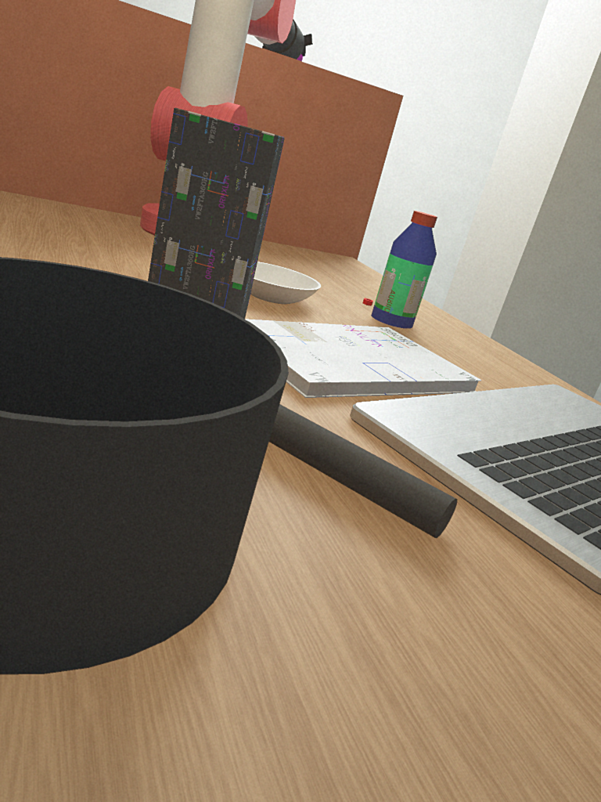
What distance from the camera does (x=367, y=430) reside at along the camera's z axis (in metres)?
0.447

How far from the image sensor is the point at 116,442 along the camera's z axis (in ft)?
0.561

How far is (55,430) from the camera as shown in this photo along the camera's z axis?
0.163 m

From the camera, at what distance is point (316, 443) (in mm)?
362

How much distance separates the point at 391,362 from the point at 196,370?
0.295 m

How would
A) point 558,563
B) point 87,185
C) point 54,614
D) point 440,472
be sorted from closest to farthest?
point 54,614 → point 558,563 → point 440,472 → point 87,185

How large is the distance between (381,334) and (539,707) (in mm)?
459

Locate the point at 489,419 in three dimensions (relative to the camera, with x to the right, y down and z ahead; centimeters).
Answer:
(15.6, 1.5, 50.1)

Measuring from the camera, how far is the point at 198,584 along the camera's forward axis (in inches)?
8.95

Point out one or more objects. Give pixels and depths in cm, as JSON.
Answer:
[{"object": "bottle", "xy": [407, 273], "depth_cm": 74.0}, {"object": "bowl", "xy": [282, 279], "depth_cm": 78.4}]

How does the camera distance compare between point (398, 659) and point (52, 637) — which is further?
point (398, 659)

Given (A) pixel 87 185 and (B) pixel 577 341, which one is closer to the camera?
(A) pixel 87 185

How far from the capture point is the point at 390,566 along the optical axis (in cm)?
30.3

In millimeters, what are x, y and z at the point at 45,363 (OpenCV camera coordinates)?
(-133, -20, 319)

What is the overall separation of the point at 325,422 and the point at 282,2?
2.983 ft

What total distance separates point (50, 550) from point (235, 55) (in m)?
0.859

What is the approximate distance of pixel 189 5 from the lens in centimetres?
243.3

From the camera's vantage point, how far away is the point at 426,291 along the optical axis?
9.595 ft
